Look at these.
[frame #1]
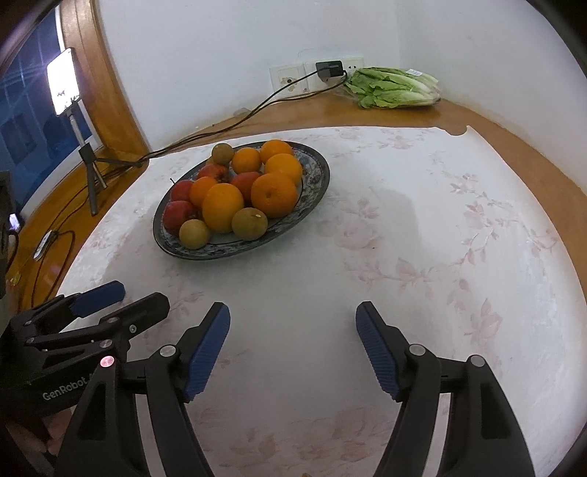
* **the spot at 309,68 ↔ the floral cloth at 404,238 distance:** 522 millimetres.
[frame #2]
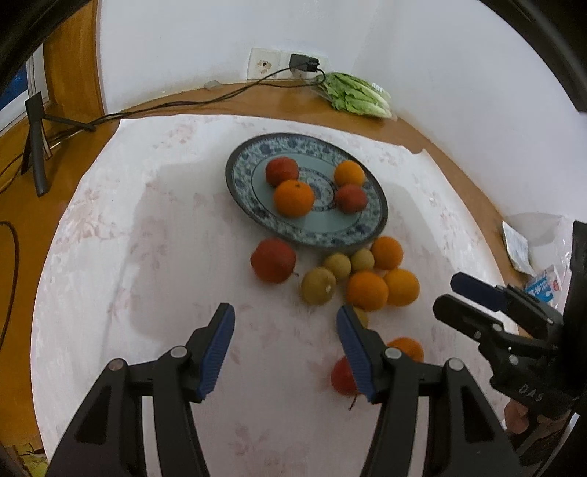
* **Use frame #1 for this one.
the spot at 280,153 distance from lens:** 199 millimetres.
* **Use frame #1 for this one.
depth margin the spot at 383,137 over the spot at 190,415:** 154 millimetres.
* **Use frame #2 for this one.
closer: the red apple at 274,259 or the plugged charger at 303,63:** The red apple.
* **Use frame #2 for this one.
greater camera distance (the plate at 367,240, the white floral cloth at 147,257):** The plate.
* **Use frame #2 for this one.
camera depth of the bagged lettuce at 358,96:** 417 millimetres.
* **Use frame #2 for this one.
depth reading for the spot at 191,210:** 190 millimetres.
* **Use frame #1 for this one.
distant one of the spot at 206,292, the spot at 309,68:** The spot at 309,68.
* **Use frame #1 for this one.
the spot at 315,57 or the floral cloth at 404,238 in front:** The floral cloth at 404,238.
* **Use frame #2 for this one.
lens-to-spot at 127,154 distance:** 212 millimetres.
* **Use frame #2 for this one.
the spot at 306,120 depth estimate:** 354 millimetres.
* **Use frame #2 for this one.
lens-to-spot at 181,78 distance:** 325 millimetres.
